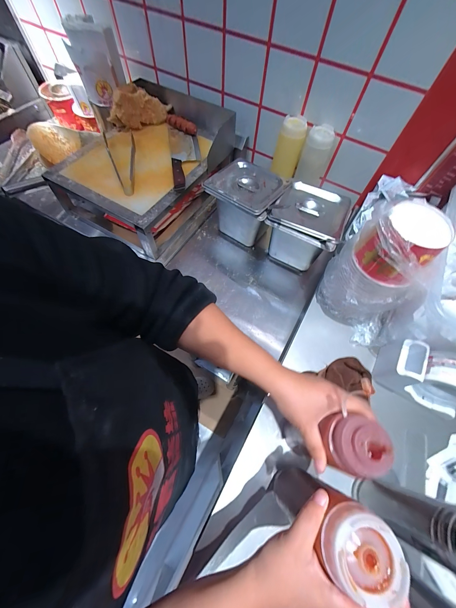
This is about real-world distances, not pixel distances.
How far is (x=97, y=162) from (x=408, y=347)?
85.7 cm

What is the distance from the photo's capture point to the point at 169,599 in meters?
0.244

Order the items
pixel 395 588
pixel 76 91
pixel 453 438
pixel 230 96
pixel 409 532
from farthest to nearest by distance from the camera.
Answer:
pixel 76 91 > pixel 230 96 > pixel 453 438 > pixel 409 532 > pixel 395 588

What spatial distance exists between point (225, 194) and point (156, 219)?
0.576 ft

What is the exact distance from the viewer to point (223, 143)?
711 mm

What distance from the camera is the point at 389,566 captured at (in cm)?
20.1

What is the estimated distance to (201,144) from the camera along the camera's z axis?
0.721m

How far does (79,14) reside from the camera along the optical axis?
0.616 meters

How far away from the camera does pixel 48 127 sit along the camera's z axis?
75.9cm

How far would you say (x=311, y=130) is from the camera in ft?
1.946

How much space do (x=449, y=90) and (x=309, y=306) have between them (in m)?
0.478

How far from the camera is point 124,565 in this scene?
0.618ft

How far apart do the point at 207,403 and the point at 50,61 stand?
1.571 meters

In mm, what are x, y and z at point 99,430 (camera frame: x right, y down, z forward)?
(-97, 96, 180)

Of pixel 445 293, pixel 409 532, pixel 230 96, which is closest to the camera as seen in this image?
pixel 409 532

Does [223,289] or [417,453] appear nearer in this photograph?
[417,453]

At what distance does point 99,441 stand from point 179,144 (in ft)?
2.525

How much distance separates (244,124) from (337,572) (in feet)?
2.887

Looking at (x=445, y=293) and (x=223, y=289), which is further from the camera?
(x=223, y=289)

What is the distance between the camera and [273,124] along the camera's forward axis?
0.669 metres

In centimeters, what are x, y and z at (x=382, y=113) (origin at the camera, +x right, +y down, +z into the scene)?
(44.1, -54.4, 67.6)

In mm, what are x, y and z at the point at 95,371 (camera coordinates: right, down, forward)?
(-111, 56, 199)

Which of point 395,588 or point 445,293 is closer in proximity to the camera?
point 395,588
